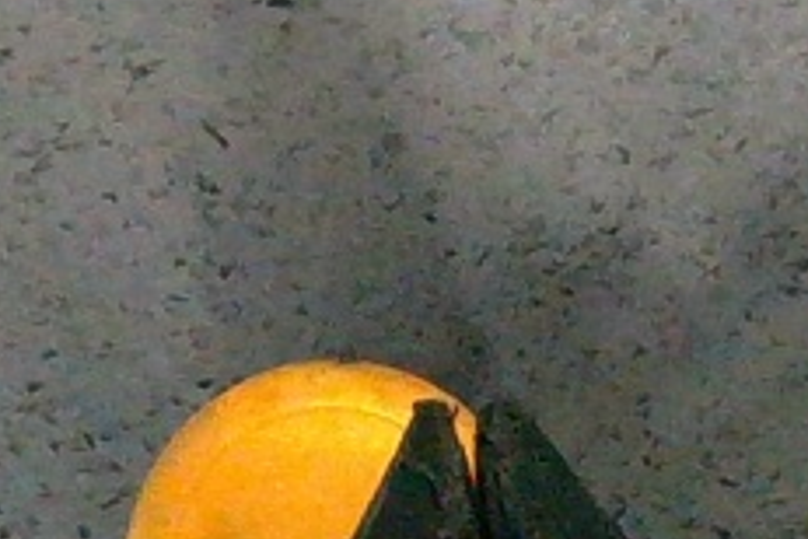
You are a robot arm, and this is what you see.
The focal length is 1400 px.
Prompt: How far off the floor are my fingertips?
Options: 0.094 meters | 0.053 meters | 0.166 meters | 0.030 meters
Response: 0.094 meters

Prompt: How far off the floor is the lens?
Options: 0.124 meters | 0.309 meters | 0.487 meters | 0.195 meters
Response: 0.195 meters

